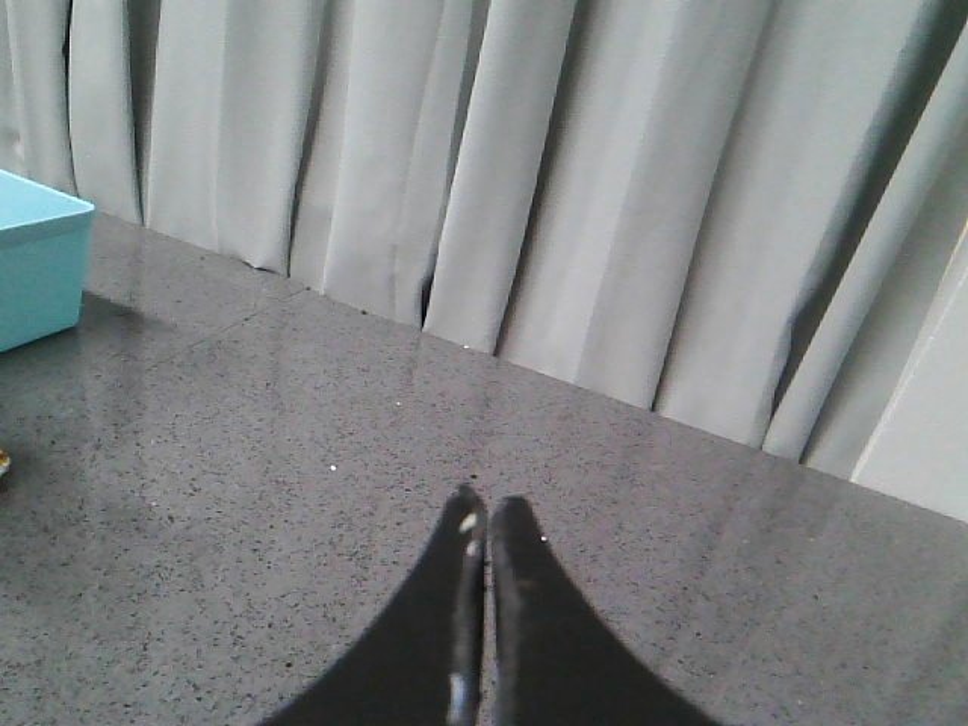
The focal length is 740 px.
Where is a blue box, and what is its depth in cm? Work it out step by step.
Position in the image: (46, 226)
Edges: (46, 188), (46, 335)
Size in pixels = 335 - 188 = 147 px
True size ≈ 11.6 cm
Distance from the camera = focal length × true size / size in pixels = 740 × 11.6 / 147 = 58.4 cm
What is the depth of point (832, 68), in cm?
58.2
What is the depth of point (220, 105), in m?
0.733
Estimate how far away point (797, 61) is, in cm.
59.1
